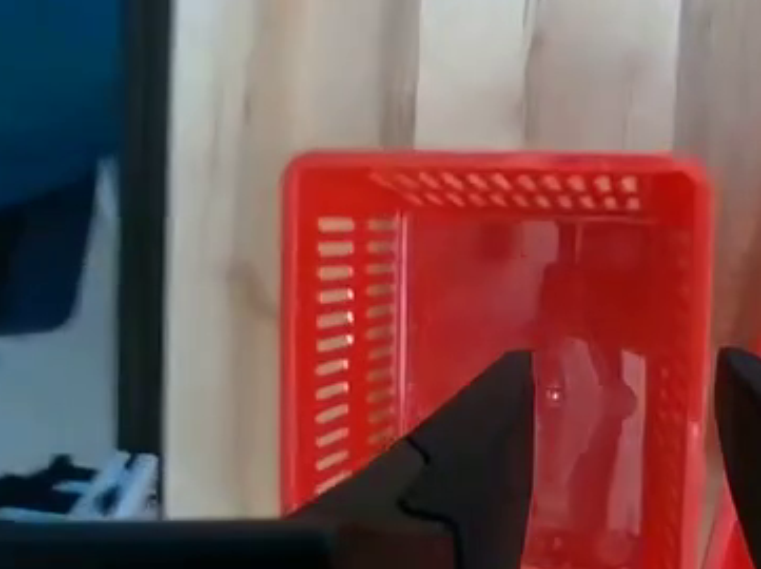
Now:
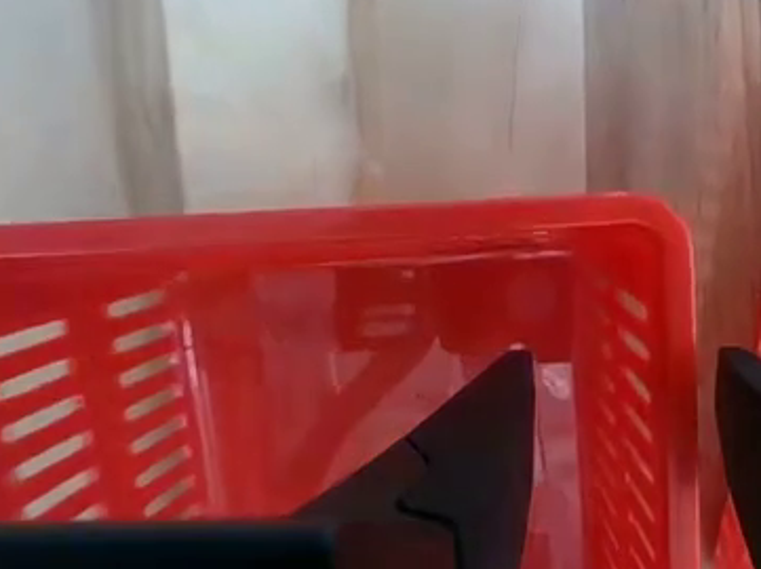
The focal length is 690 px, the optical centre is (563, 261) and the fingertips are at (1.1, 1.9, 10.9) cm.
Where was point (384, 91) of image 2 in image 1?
[544, 111]
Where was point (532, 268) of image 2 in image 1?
[618, 229]
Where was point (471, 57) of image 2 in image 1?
[602, 93]
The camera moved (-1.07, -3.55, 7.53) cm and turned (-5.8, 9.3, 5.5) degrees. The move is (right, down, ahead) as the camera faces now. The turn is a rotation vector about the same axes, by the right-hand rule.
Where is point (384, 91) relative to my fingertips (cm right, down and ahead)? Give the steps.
In image 1: (544, 111)
Lens distortion: small
Corrected for the turn = (544, 111) rotated by (5.8, -9.3, -5.5) degrees = (410, 40)
Disparity in y = 40 - 91 = -51 px
Pixels from centre = 40 - 261 = -221 px
Depth = (focal length * move down - pixels from centre * move ahead) / disparity = (690 * (-3.55) - (-221) * 7.53) / (-51) = (-2449.5 - (-1664.13)) / (-51) = -785.37 / (-51) = 15.4 cm
Right of the camera = (x - centre x) * depth / focal length = (384 - 563) * 15.4 / 690 = -4.0 cm
Down from the camera = (y - centre y) * depth / focal length = (91 - 261) * 15.4 / 690 = -3.8 cm
Offset = (right, down, depth) - fingertips = (-4.0, -3.8, 15.4) - (1.1, 1.9, 10.9) = (-5.1, -5.7, 4.5) cm
Is that point where the fingertips would close? no
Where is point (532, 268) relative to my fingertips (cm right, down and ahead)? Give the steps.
In image 1: (618, 229)
Lens distortion: small
Corrected for the turn = (618, 229) rotated by (5.8, -9.3, -5.5) degrees = (499, 159)
Disparity in y = 159 - 268 = -109 px
Pixels from centre = 159 - 261 = -102 px
Depth = (focal length * move down - pixels from centre * move ahead) / disparity = (690 * (-3.55) - (-102) * 7.53) / (-109) = (-2449.5 - (-768.06)) / (-109) = -1681.44 / (-109) = 15.4 cm
Right of the camera = (x - centre x) * depth / focal length = (532 - 563) * 15.4 / 690 = -0.7 cm
Down from the camera = (y - centre y) * depth / focal length = (268 - 261) * 15.4 / 690 = 0.2 cm
Offset = (right, down, depth) - fingertips = (-0.7, 0.2, 15.4) - (1.1, 1.9, 10.9) = (-1.8, -1.7, 4.5) cm
Is that point where the fingertips would close? no
